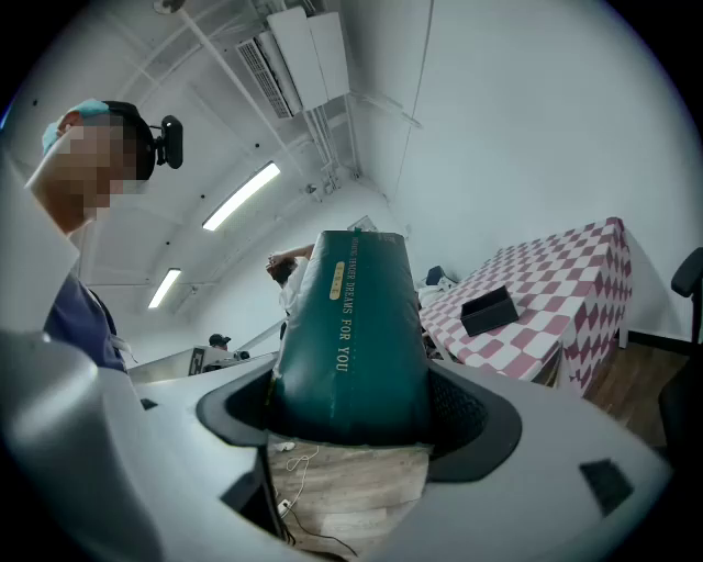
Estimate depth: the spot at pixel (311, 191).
2.30 m
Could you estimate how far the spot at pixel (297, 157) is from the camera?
2.02 m
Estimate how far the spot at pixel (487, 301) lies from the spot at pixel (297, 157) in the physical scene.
2.70 m
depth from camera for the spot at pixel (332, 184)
2.71 m
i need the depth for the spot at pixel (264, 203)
2.40 m
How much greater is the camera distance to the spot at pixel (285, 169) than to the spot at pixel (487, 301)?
1.48 m
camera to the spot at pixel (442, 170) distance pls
1.24 m
